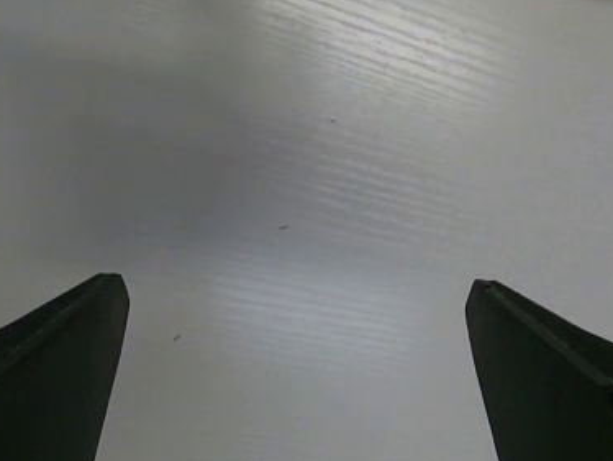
Q1. From the spot at pixel <204, 299>, how far is the spot at pixel <563, 38>?
A: 361 mm
B: 181 mm
A1. B: 181 mm

Q2. Check whether the distance from the camera to the spot at pixel <371, 128> exceeds 100 mm.
A: No
B: Yes
A2. B: Yes

Q3. please estimate depth for the spot at pixel <566, 10>
A: 1525 mm
B: 456 mm
C: 250 mm
D: 834 mm
A3. C: 250 mm

Q4. Give me the range from the camera to the spot at pixel <384, 64>.
A: 122 mm
B: 248 mm
A4. B: 248 mm

Q5. Estimate the camera's range to the spot at pixel <563, 38>.
A: 152 mm
B: 254 mm
C: 92 mm
D: 422 mm
A5. B: 254 mm

Q6. What's the distance from my viewpoint to the spot at pixel <372, 212>?
A: 270 mm
B: 579 mm
A6. A: 270 mm

Q7. From where this photo was taken, how far away is the spot at pixel <149, 227>?
A: 260 mm
B: 428 mm
A7. A: 260 mm

